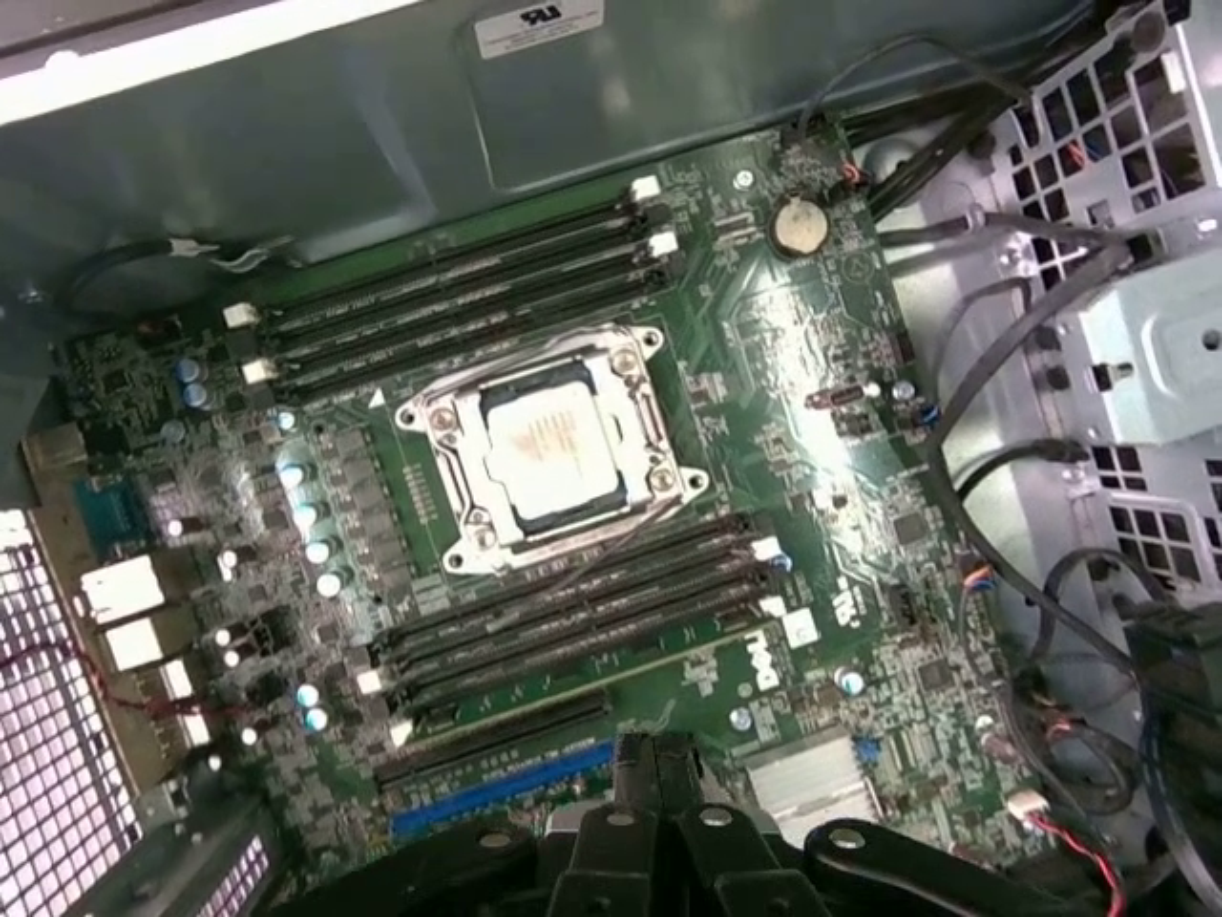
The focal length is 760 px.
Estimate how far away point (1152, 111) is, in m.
0.23
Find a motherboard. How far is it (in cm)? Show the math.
Position in the image: (545, 476)
Endpoints: (208, 685), (923, 485)
Apparent span = sqrt((923 - 208)^2 + (685 - 485)^2) = 742 px
Real span: about 28.1 cm
Depth = focal length * real span / apparent span = 760 * 28.1 / 742 = 28.8 cm
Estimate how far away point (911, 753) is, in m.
0.30
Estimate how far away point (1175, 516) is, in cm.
27.4
